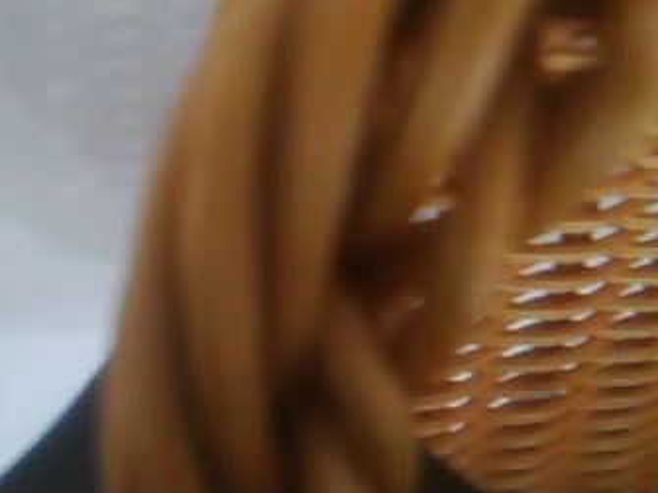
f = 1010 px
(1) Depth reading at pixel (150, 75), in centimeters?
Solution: 19.6cm
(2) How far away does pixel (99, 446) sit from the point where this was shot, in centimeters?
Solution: 8.7cm
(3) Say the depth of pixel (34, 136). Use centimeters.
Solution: 19.2cm
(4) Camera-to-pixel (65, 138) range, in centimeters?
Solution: 19.5cm
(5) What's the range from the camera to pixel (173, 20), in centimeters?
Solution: 19.2cm
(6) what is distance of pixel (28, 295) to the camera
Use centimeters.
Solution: 20.8cm
